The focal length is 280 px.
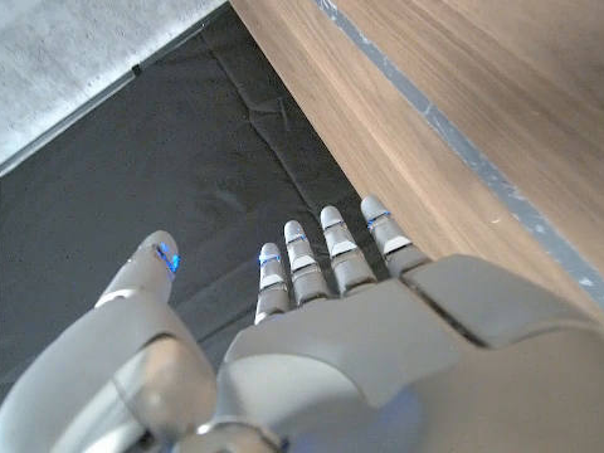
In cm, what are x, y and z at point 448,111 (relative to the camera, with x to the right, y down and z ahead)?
(11.0, -8.0, 23.1)

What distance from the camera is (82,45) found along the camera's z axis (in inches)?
28.21

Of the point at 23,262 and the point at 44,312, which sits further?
the point at 23,262

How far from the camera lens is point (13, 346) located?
53.1 centimetres

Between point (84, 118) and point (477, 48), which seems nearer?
point (477, 48)

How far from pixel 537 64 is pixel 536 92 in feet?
0.04

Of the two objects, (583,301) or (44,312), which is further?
(44,312)

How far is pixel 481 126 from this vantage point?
0.21 m

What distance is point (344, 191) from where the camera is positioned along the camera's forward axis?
576 mm

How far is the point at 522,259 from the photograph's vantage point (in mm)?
234

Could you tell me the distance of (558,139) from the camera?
16.9 cm

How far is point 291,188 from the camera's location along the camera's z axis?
59.4 cm

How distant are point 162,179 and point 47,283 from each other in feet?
1.13

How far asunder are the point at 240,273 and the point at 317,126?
0.30 m

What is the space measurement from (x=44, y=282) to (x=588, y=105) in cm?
86.5

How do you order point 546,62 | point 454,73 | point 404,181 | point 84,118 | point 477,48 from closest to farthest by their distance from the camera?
point 546,62 → point 477,48 → point 454,73 → point 404,181 → point 84,118

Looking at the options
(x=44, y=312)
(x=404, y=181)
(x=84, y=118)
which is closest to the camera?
(x=404, y=181)

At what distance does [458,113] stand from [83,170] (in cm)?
85.5

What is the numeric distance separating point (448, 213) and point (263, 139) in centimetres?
46.5

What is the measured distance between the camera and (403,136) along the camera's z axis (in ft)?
0.99

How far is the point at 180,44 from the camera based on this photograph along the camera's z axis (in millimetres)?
827

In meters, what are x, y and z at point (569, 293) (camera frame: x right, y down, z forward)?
(0.179, 0.042, 0.211)

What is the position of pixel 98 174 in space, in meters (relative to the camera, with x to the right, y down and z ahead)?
(-0.539, -0.127, 0.686)
